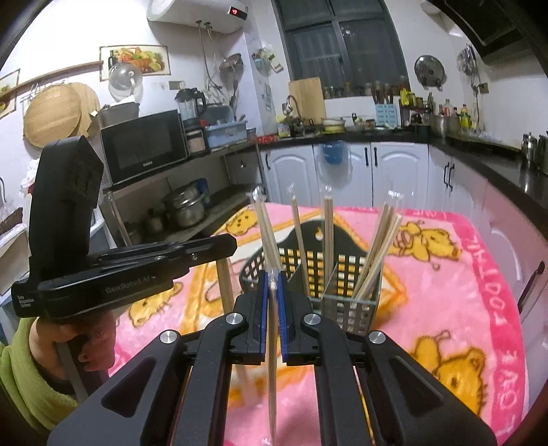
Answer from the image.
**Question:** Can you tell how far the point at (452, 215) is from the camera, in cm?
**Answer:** The camera is 48 centimeters from the point at (452, 215).

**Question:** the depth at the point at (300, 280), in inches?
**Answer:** Close to 11 inches.

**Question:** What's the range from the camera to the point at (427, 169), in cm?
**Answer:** 107 centimeters.

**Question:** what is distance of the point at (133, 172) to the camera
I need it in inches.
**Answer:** I'd estimate 30 inches.

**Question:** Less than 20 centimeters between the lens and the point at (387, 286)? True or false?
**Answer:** False

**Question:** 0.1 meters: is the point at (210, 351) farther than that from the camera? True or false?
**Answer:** False

